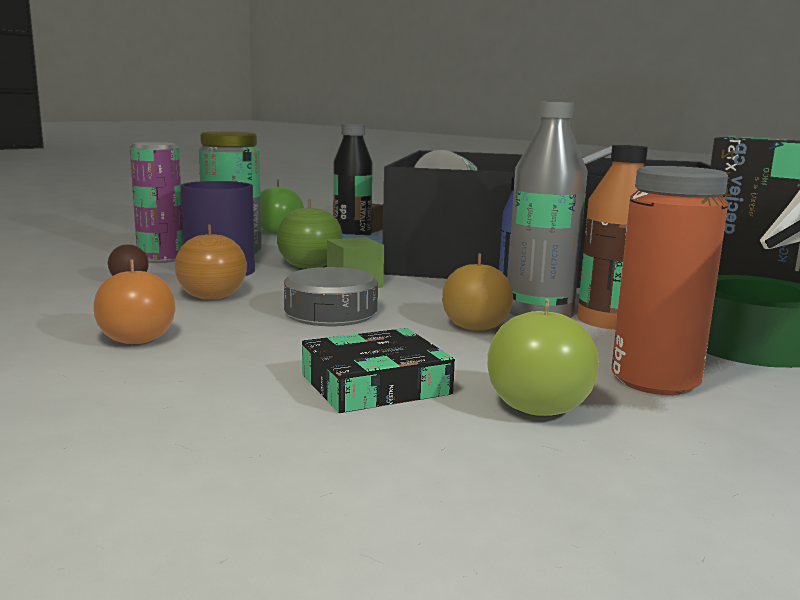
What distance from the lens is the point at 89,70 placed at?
13.014 feet

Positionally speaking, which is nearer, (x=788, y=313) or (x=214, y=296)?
(x=788, y=313)

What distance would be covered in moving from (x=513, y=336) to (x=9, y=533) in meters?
0.29

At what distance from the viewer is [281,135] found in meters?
3.29

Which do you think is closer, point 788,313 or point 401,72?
point 788,313

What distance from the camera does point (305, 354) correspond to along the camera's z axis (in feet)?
1.73

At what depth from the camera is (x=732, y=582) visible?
320 millimetres

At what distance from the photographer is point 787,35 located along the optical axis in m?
2.65

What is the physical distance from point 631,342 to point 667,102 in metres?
2.75

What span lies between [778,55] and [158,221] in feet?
8.46

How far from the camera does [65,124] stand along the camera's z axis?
3.67 meters

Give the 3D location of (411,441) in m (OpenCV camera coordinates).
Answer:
(0.007, 0.083, 0.441)

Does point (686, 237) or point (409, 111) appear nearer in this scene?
point (686, 237)

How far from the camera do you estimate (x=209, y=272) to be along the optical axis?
0.69m

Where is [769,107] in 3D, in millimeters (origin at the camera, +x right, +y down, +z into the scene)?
(1350, -703, 2736)

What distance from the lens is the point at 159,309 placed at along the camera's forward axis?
1.888 ft

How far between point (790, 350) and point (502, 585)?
37.9 cm
